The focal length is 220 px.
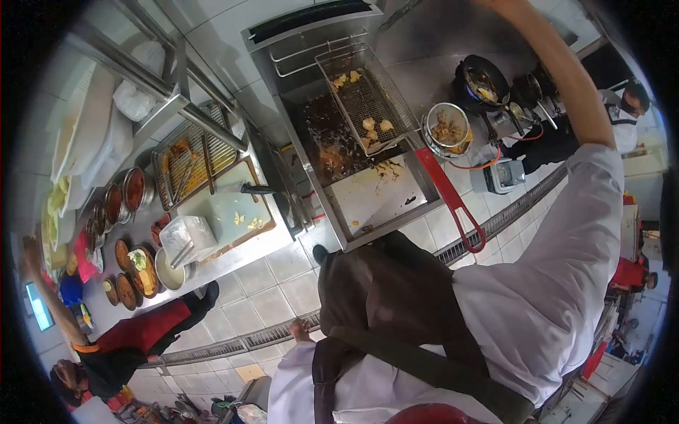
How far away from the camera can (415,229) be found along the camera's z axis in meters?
1.54

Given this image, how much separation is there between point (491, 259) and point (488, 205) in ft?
1.63

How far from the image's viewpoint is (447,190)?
37.8 cm

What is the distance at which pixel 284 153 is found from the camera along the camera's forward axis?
4.656 feet

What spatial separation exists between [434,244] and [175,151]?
1670mm

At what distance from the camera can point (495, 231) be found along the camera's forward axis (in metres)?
1.64

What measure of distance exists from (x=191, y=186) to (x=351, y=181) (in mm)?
611

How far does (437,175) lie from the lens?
0.39m

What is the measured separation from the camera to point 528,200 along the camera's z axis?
64.84 inches

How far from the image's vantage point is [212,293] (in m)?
1.54

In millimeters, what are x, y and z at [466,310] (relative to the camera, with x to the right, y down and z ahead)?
(129, 95, 189)

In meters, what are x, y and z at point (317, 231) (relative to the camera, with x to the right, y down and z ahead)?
(-0.199, 0.082, 1.576)

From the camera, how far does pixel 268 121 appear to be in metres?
1.04

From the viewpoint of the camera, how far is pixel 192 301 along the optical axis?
148.3 cm

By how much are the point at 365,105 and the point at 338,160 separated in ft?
0.79

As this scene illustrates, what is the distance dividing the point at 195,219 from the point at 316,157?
1.630 ft

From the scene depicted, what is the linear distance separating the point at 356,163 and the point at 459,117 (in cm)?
52.7

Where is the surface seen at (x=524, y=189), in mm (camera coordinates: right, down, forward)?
(1781, -309, 1599)
